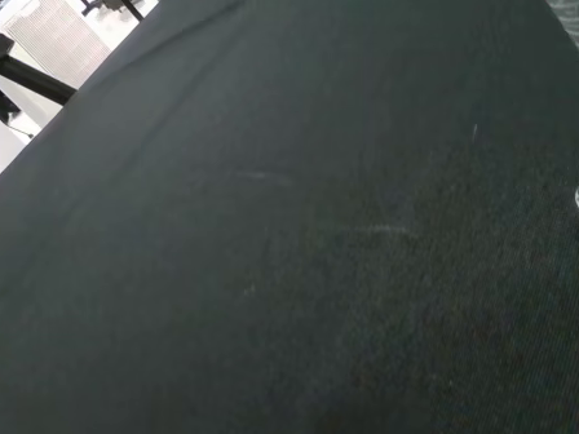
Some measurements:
From where the picture was taken, pixel (493, 318) is about 17 centimeters away.
From where the picture was taken, pixel (191, 412) is about 21 centimeters away.
From where the picture was taken, pixel (238, 120) is about 37 centimeters away.
From where the picture was taken, pixel (14, 140) is about 293 centimeters away.
From where the picture was taken, pixel (110, 123) is about 53 centimeters away.
From where the picture was taken, pixel (522, 243) is about 18 centimeters away.
A straight line from pixel (522, 243) to pixel (191, 412) would be 10 centimeters long.
The scene depth at pixel (555, 430) is 14 centimeters.
